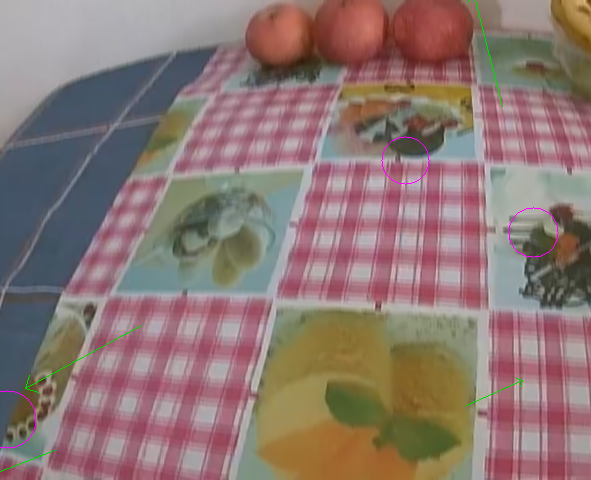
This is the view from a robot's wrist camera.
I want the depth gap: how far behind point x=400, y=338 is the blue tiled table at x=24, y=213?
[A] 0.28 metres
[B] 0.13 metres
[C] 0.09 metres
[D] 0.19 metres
[D] 0.19 metres

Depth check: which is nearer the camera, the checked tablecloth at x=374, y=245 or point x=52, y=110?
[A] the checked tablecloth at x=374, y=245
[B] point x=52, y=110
[A] the checked tablecloth at x=374, y=245

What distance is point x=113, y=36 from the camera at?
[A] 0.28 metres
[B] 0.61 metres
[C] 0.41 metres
[B] 0.61 metres

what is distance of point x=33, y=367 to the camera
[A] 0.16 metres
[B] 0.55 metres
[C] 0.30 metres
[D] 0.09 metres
[C] 0.30 metres

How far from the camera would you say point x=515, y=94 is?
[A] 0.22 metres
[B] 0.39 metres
[B] 0.39 metres

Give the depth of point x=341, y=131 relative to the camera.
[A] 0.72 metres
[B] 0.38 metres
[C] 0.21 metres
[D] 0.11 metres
[B] 0.38 metres

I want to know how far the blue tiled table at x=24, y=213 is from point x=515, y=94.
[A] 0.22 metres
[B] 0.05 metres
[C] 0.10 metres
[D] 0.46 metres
[D] 0.46 metres

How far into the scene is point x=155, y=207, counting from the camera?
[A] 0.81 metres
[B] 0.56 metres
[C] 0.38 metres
[C] 0.38 metres

